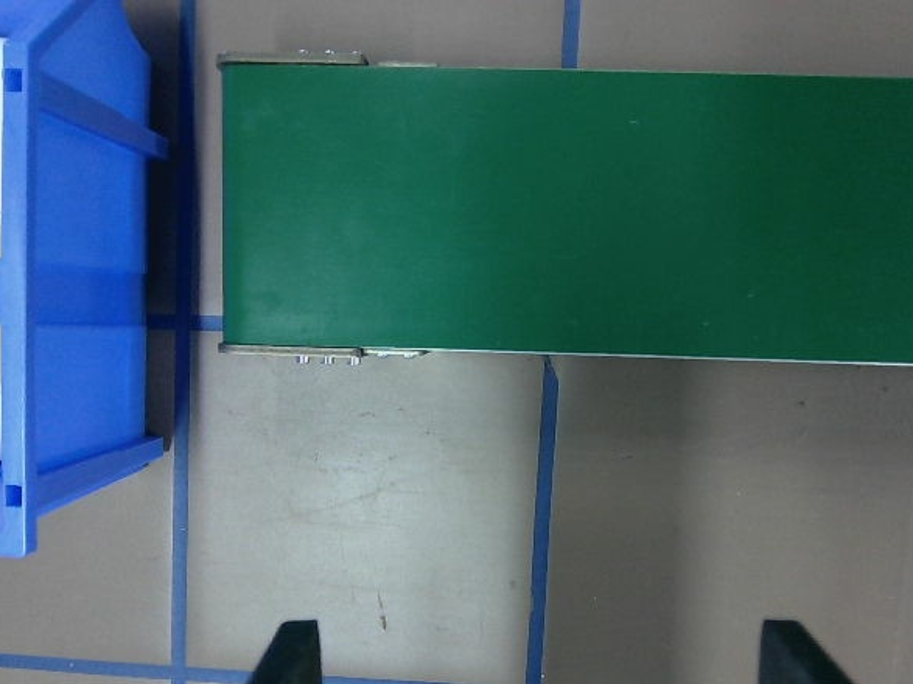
Operator: How far in front of the tool tip does the blue plastic bin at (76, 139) sit along the approach axis, ignoring sideways offset (inches)? Tell me briefly.
Robot: Looks like 8.9 inches.
Operator: How far apart sideways are the gripper tips and the blue plastic bin, and in what direction (inches)? Tell me briefly.
Robot: It comes to 8.9 inches to the left.
Operator: In the gripper's frame of reference, is the blue plastic bin up or down from the jaws' axis, and how much (inches)? Tell me briefly.
Robot: Jog 6.1 inches up.
